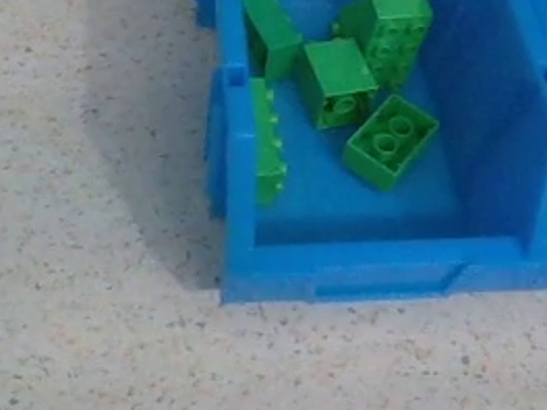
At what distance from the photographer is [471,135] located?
1.401 feet

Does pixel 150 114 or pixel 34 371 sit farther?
pixel 150 114

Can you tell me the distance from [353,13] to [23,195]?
21.4 cm

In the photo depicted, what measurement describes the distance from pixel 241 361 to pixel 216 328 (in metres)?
0.020

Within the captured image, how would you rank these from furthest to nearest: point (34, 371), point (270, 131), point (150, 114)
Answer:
point (150, 114), point (270, 131), point (34, 371)

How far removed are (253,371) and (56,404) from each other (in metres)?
0.093

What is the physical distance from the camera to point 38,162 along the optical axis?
0.436 metres

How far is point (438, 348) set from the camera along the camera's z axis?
413 mm

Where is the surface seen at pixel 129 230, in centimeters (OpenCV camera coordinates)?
(-7.6, 1.3, 42.2)

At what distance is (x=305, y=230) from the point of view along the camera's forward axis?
17.02 inches

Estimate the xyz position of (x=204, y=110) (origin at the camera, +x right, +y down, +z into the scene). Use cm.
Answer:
(-4.1, -5.5, 46.8)

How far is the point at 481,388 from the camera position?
405 millimetres

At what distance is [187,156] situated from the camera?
450mm

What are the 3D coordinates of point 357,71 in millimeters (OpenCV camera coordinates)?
(46, -75, 452)

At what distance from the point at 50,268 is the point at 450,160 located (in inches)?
8.77

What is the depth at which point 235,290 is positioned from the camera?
371 millimetres

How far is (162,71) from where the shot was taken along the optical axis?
1.571ft

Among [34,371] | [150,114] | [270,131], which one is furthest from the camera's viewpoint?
[150,114]

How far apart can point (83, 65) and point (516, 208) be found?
0.258 meters

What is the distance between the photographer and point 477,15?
421 millimetres

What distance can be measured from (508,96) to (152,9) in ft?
0.762

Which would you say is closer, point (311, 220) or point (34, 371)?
point (34, 371)
